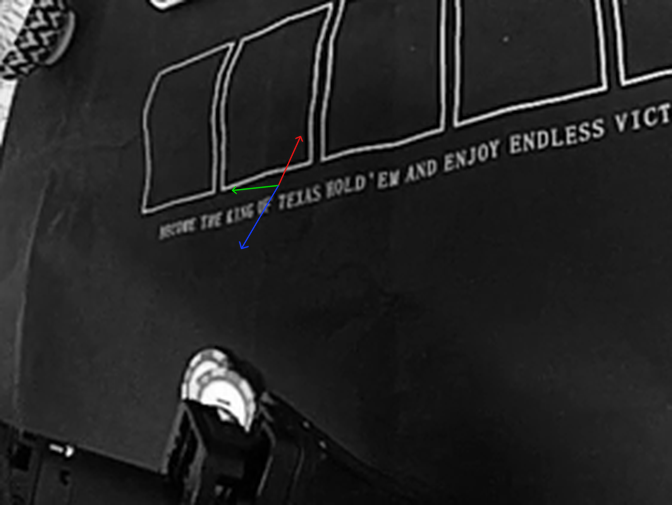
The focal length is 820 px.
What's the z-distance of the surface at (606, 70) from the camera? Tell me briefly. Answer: Looks like 12 inches.
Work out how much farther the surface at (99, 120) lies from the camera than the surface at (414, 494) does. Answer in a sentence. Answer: That's about 10 inches.
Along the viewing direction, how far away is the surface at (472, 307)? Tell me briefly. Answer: Depth: 12 inches.
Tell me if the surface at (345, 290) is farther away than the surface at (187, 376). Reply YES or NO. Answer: NO
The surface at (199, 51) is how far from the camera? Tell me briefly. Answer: 20 inches, roughly.
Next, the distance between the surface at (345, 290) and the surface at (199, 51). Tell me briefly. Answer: Straight line: 8 inches.
